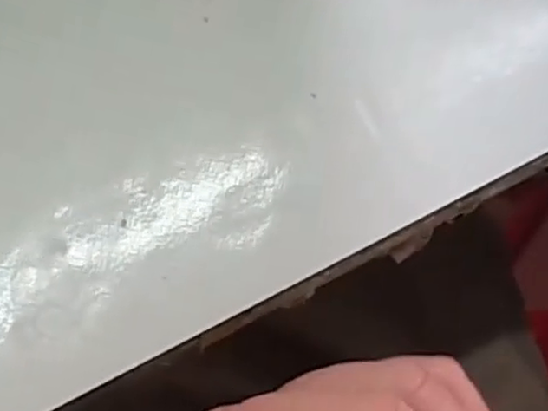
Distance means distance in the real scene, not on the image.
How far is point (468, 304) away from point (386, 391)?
300 millimetres

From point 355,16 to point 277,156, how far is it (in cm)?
5.6

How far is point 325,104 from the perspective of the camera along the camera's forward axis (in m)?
0.25

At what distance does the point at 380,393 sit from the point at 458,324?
29.3cm

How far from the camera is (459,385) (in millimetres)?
196

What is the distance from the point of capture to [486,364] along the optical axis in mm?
436

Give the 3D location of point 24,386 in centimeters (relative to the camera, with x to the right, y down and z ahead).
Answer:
(-7.4, 5.4, 20.4)

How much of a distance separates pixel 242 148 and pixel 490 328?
273 mm

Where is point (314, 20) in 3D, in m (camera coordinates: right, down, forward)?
(0.014, -0.065, 0.245)

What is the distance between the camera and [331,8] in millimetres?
243

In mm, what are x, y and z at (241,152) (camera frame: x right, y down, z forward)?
(-12, -19, 247)

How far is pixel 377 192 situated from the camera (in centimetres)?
24.3

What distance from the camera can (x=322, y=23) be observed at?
245 mm

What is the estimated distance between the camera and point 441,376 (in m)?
0.19

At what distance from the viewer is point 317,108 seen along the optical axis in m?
0.25

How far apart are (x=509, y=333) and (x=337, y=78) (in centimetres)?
27.6

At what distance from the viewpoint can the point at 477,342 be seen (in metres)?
0.44
